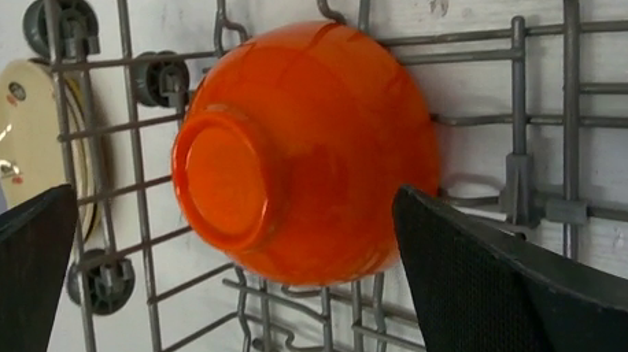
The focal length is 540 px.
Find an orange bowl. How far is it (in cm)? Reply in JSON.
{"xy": [302, 136], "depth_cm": 17.9}
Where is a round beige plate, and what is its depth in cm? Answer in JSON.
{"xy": [28, 154], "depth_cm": 44.6}
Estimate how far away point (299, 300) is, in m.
0.27
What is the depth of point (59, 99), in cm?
22.5
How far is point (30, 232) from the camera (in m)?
0.12
